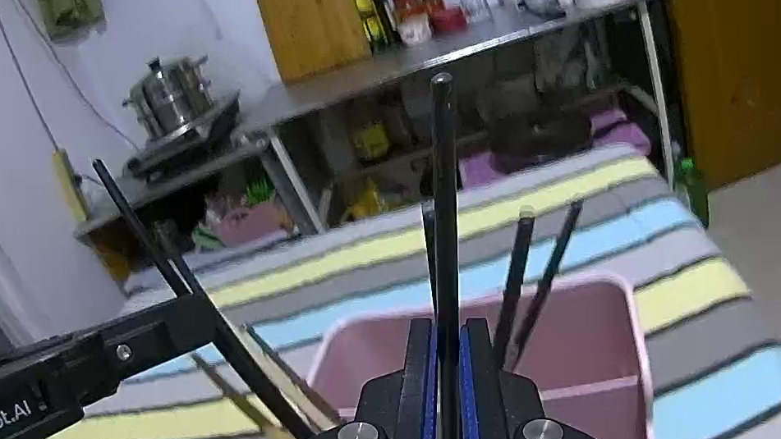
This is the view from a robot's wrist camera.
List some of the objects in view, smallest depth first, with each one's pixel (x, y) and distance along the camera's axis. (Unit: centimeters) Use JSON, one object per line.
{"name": "stainless steel pot", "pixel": [172, 94], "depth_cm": 129.1}
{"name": "black frying pan", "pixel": [516, 144], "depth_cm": 140.5}

